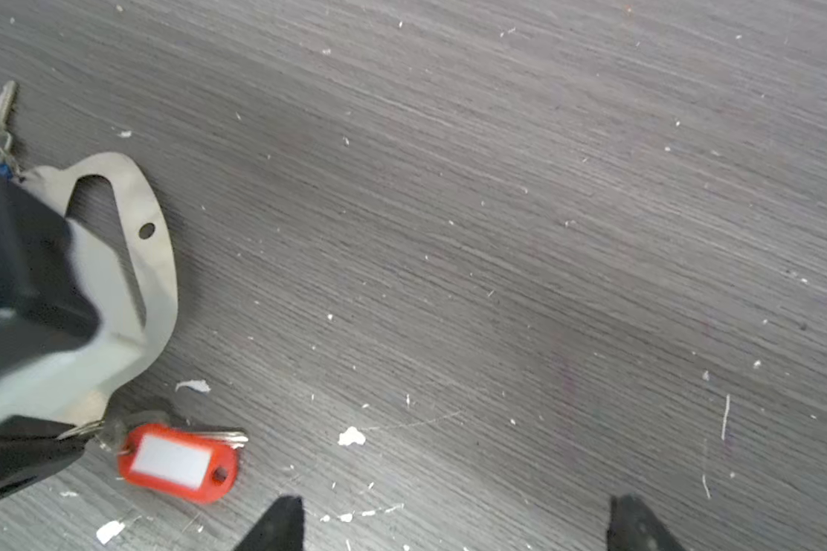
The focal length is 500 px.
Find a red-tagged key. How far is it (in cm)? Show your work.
Location: (172, 461)
Endpoints: (124, 447), (234, 479)
Size in the image = sqrt((234 - 124)**2 + (479 - 447)**2) = 115 px
Actual size ~ 4.8 cm
Depth = focal length * actual size / size in the image = 500 * 4.8 / 115 = 20.9 cm
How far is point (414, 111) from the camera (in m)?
0.26
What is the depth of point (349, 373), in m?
0.22
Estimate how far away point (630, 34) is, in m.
0.26
